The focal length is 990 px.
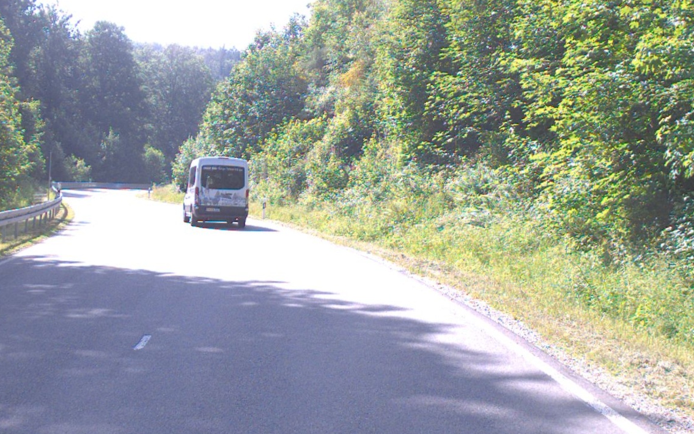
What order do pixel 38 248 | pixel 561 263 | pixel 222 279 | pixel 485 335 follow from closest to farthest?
pixel 485 335 < pixel 222 279 < pixel 561 263 < pixel 38 248

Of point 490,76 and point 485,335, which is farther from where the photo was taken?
point 490,76

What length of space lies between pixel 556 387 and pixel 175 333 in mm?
4266

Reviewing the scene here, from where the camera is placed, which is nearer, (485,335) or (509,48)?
(485,335)

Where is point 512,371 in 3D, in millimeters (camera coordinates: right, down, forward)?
(1417, 1263, 8525)

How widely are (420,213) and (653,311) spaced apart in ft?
63.1

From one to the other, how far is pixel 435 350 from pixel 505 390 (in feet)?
6.51

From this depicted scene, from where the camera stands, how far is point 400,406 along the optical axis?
7057 mm

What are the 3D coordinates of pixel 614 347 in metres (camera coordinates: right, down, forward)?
(2.56, 1.19, 9.48)

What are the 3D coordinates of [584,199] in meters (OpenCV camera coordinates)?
(4.26, -0.30, 17.71)

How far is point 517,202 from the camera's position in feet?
84.0

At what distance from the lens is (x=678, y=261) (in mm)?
14564

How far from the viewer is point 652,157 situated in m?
17.7

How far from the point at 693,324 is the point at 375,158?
29680 millimetres

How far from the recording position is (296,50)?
78676 millimetres

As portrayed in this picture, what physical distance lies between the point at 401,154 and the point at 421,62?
15.0 feet

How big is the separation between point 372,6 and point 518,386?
229 ft

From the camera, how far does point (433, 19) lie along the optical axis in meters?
38.1

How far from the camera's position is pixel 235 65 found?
255ft

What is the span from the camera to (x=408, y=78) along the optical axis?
1494 inches

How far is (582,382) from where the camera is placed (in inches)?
315

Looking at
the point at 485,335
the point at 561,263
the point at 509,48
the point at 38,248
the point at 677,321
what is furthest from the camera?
the point at 509,48

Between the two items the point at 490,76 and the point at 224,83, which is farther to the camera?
the point at 224,83
